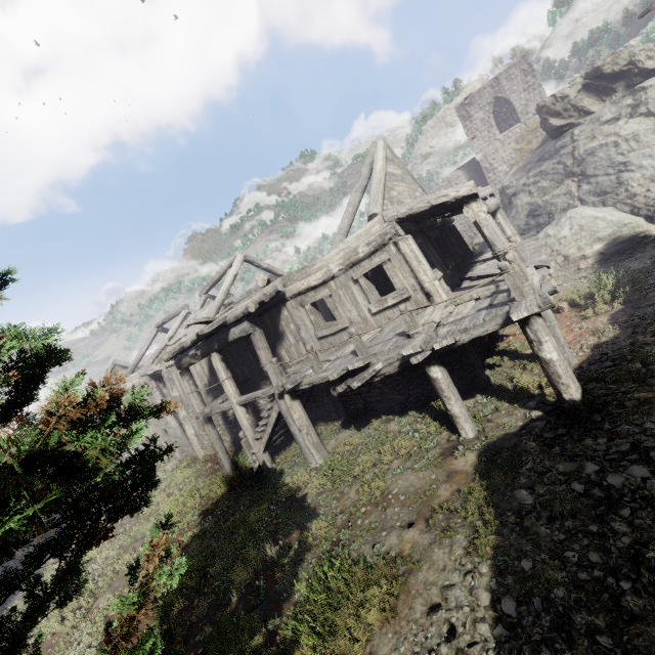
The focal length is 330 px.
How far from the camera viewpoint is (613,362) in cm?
719

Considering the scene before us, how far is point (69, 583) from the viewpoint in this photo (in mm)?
2883

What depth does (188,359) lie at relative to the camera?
12.2 m

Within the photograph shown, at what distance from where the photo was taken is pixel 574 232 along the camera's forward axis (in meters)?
13.6

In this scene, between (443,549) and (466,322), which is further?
(466,322)

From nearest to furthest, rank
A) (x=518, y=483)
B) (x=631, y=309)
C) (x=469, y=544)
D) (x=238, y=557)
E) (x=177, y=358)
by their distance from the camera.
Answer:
(x=469, y=544) < (x=518, y=483) < (x=238, y=557) < (x=631, y=309) < (x=177, y=358)

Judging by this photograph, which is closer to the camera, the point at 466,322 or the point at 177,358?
the point at 466,322

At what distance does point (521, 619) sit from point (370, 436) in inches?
247

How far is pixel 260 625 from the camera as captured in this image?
18.4ft

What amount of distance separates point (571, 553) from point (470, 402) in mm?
4803

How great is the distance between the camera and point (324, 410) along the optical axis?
1238cm

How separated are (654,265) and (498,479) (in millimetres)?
9589

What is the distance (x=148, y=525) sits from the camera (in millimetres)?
13062

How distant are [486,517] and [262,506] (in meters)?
6.44

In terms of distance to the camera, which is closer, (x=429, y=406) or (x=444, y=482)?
(x=444, y=482)

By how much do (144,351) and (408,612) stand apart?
2441cm

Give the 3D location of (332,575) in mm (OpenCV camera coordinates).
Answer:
(73, 3934, 5191)

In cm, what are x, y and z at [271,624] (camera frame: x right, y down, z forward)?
(-96, 514, 566)

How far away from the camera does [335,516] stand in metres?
7.53

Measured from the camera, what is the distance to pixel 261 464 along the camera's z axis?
1162 centimetres

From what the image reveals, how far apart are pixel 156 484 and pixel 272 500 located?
621 centimetres

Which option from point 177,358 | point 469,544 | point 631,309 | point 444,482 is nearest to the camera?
point 469,544

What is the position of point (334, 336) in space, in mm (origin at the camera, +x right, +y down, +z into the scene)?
(232, 303, 11406)
